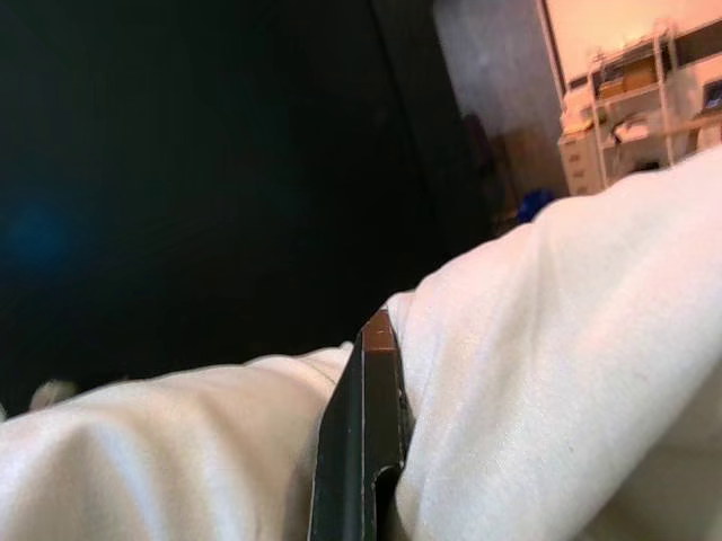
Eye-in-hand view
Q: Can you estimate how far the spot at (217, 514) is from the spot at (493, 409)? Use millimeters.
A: roughly 42 millimeters
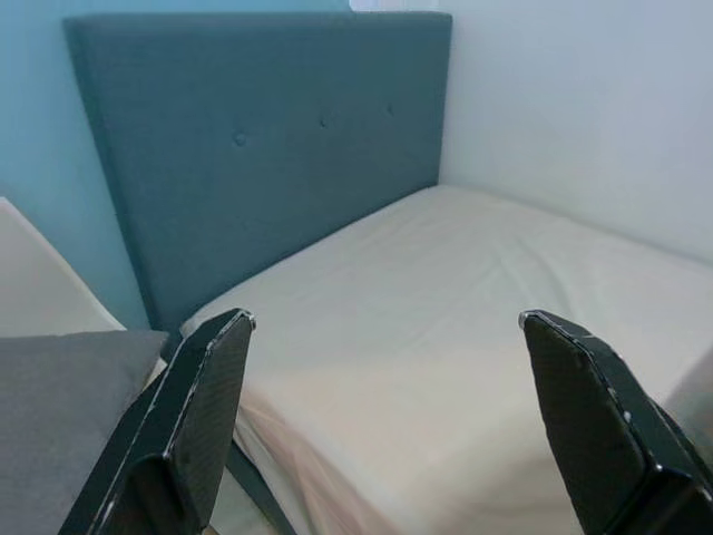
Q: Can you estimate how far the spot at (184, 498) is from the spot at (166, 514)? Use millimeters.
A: roughly 3 millimeters
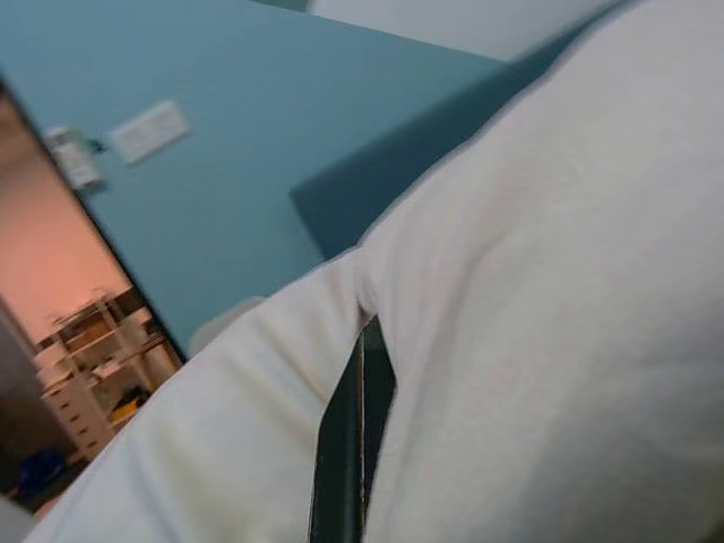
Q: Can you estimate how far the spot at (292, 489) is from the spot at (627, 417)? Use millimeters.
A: roughly 64 millimeters
